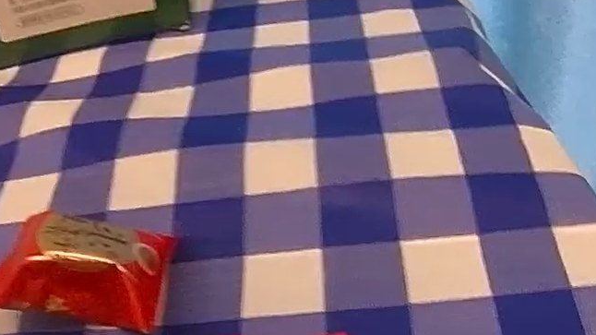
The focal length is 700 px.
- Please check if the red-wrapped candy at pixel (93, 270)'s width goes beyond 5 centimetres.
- no
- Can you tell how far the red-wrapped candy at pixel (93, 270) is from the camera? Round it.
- The camera is 22 centimetres from the red-wrapped candy at pixel (93, 270).
